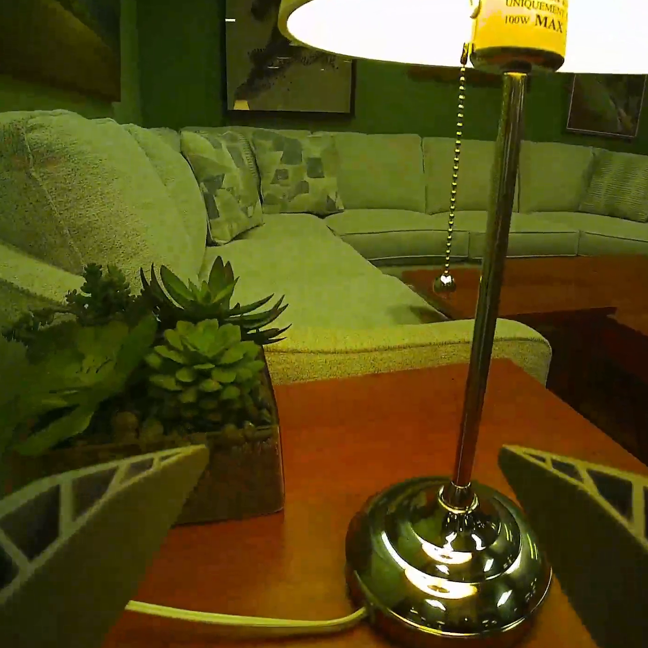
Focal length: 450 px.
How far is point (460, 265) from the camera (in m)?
2.16
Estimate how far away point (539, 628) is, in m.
0.27
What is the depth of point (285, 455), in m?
0.42
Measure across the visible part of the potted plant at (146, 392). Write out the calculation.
Real size ≈ 20.0 cm
Endpoints: (14, 398), (272, 387)
Size in pixels = √((272 - 14)² + (398 - 387)²) = 258 px
